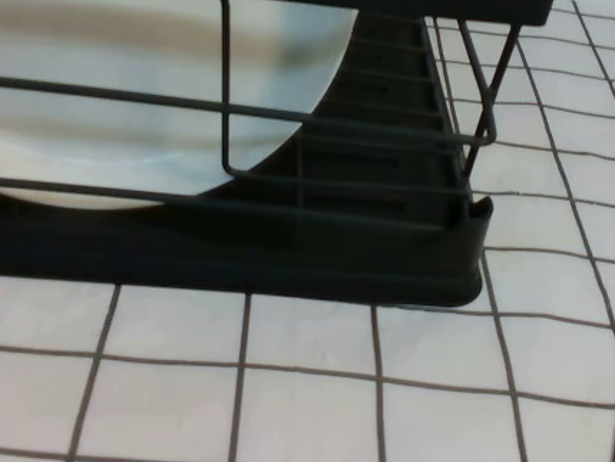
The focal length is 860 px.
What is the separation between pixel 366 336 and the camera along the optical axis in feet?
1.032

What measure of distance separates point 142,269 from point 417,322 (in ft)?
0.340

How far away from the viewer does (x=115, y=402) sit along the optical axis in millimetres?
282

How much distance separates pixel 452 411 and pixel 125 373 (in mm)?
111

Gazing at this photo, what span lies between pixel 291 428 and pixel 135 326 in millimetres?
67

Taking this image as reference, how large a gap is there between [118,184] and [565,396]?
182 mm

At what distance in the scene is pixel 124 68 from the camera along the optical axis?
12.80 inches

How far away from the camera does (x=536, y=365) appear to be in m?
0.317

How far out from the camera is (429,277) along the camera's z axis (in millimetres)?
322

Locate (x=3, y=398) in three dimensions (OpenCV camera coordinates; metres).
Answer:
(-0.095, 0.053, 0.277)

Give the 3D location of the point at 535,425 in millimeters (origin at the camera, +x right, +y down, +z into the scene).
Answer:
(78, 67, 297)

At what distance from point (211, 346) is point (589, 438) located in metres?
0.133

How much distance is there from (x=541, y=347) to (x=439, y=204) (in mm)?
68

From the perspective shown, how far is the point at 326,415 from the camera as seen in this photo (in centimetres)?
28.8

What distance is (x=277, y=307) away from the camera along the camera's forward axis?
1.048 feet

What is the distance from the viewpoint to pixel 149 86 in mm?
327

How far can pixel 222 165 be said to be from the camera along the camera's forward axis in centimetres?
32.2

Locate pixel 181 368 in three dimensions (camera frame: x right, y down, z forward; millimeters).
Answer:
(-43, 47, 295)
